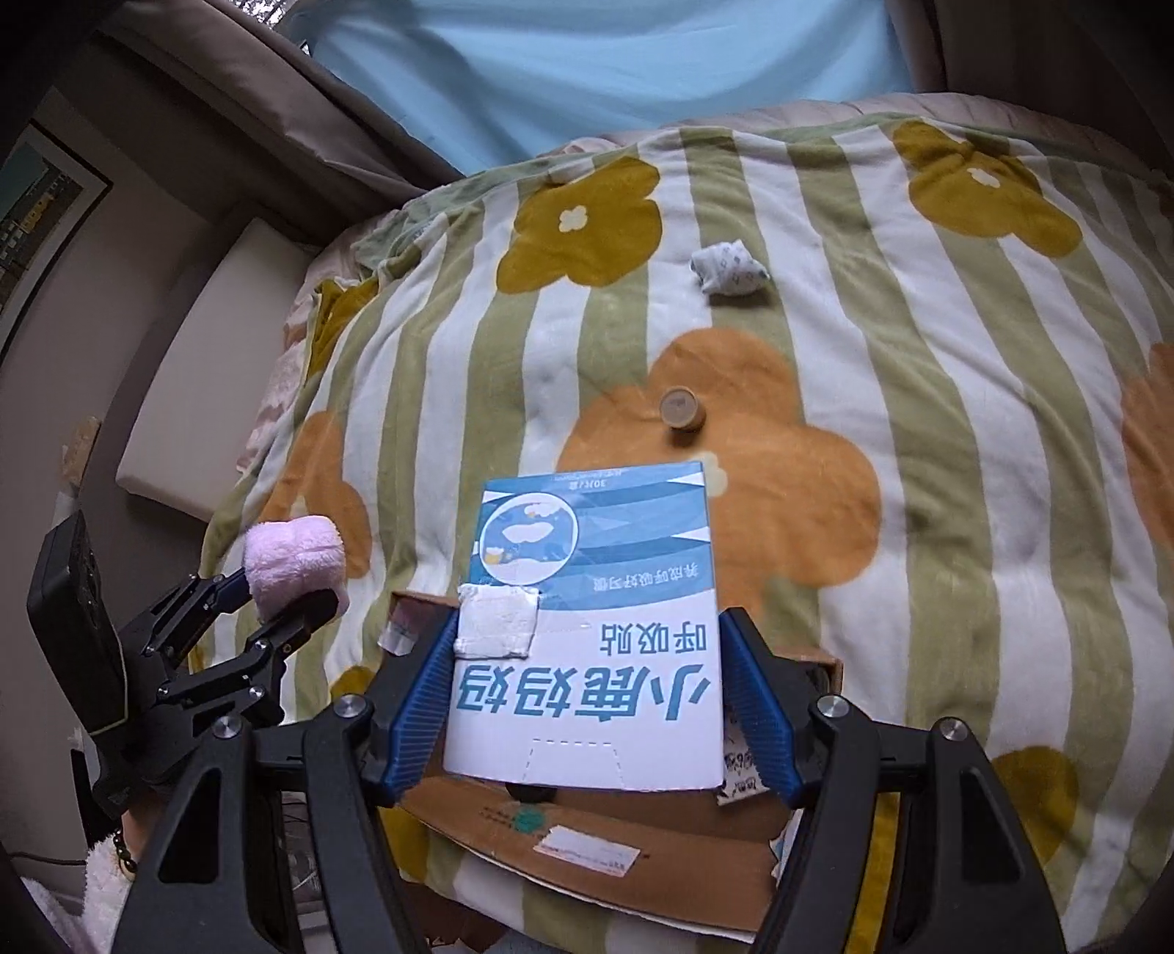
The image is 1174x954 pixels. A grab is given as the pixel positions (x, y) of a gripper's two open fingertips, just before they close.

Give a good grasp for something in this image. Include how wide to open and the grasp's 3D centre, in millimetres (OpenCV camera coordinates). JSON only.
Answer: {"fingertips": [[688, 276], [773, 280]], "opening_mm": 87, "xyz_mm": [141, -221, 388]}

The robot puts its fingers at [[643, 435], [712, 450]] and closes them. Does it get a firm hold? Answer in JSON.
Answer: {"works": false, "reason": "slips"}

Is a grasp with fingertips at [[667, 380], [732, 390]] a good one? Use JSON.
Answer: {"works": false, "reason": "misses"}

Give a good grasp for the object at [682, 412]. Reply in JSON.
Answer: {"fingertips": [[660, 435], [711, 398]]}

